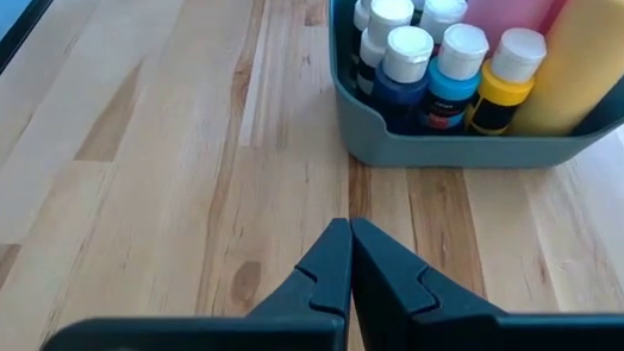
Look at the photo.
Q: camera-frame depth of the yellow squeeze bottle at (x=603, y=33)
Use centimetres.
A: 19.7 centimeters.
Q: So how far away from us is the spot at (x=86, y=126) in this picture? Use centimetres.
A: 31.6 centimeters.
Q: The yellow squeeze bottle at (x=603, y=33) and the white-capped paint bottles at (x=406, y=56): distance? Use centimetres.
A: 10.2 centimeters.
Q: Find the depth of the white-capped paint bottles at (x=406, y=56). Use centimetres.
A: 23.1 centimeters.
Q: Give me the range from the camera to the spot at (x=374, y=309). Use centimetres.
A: 7.8 centimeters.
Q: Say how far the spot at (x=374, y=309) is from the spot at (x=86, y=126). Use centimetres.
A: 31.7 centimeters.
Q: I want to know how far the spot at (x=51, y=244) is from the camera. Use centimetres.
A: 26.2 centimeters.
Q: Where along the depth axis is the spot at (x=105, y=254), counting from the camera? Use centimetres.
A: 25.9 centimeters.
